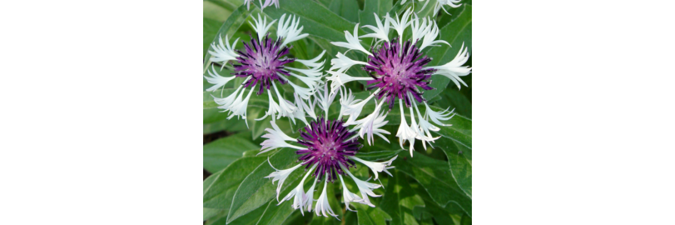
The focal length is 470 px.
**Question:** Length of the straight line joining the green leaf seen at column 447, row 52 and the white petal seen at column 406, row 130?
**Answer:** around 4.7 cm

**Question:** What's the distance from my viewpoint to the white petal seen at column 406, row 130?
**Answer:** around 17.9 cm

**Question:** Could you estimate how far the green leaf seen at column 447, row 52 is from the camera?
**Answer:** around 20.6 cm

